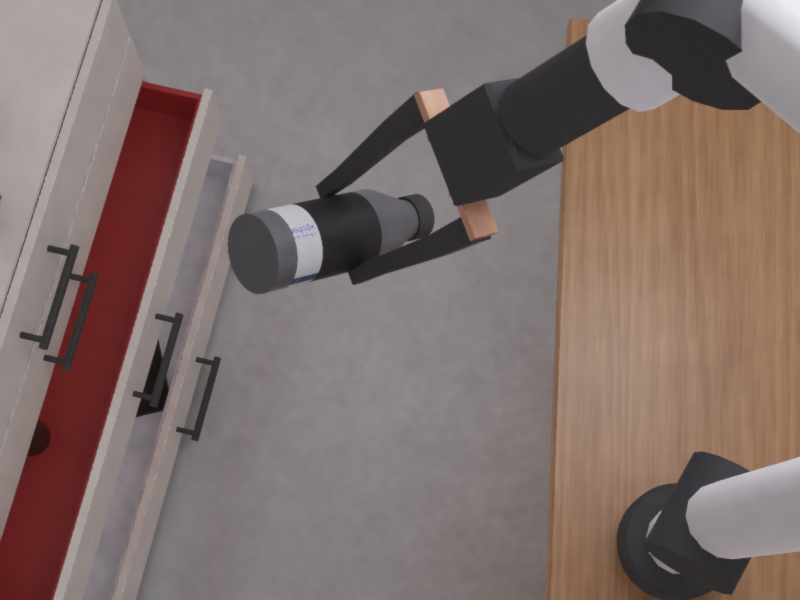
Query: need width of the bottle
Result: Approximately 2 inches
